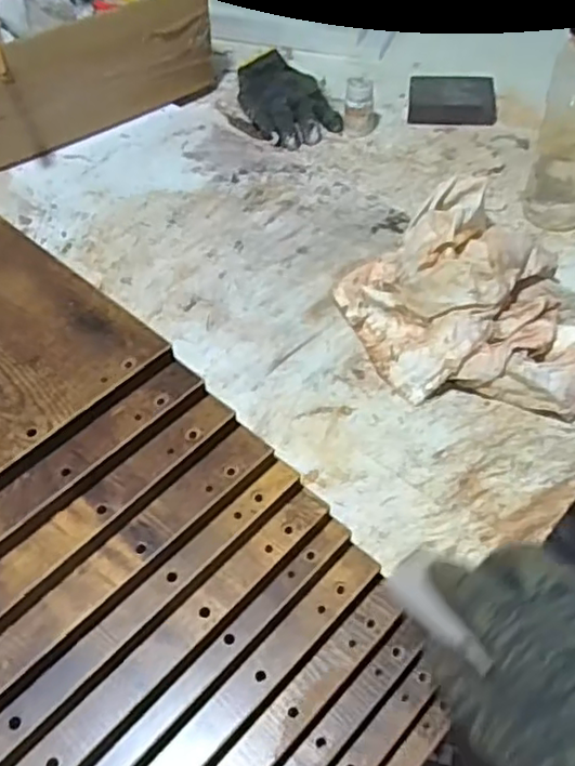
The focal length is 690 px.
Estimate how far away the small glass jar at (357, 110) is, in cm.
79.0
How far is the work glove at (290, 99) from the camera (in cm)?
85.5
